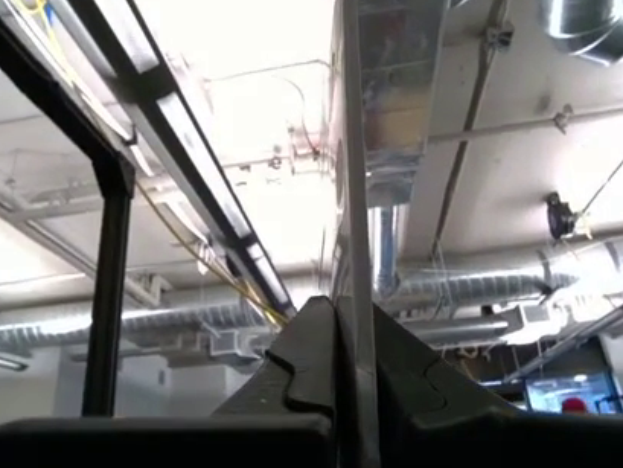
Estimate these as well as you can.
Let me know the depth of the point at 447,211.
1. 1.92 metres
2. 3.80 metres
2
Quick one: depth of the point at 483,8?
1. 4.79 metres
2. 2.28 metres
2
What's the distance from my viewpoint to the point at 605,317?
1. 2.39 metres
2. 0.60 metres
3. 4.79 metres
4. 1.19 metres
3
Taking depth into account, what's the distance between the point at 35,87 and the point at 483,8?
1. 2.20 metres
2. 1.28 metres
1
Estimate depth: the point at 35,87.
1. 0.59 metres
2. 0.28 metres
1
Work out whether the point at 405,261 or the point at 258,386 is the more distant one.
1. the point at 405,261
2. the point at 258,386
1
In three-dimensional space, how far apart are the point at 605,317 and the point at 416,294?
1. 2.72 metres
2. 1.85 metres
2
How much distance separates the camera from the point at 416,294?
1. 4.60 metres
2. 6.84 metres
1
